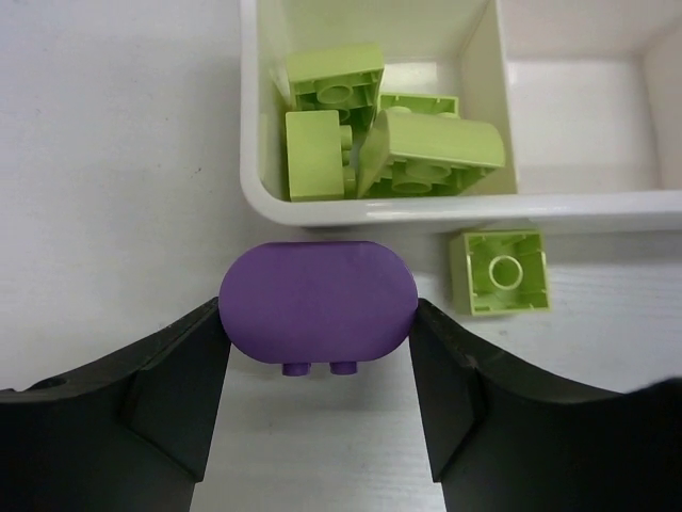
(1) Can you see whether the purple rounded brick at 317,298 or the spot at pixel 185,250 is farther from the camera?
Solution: The spot at pixel 185,250
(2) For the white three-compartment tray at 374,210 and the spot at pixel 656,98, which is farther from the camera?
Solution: The spot at pixel 656,98
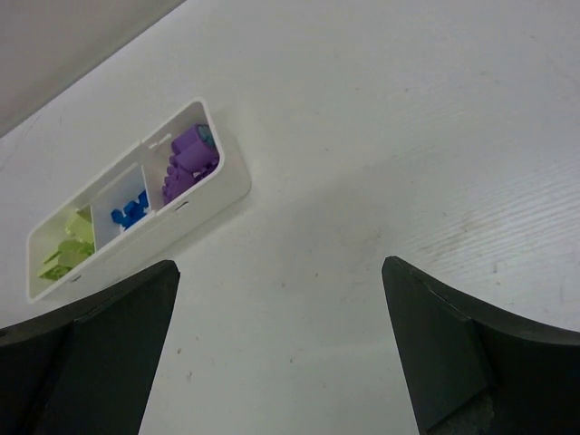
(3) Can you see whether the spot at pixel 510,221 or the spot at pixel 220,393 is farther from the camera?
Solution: The spot at pixel 220,393
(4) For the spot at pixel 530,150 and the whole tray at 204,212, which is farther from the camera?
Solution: The whole tray at 204,212
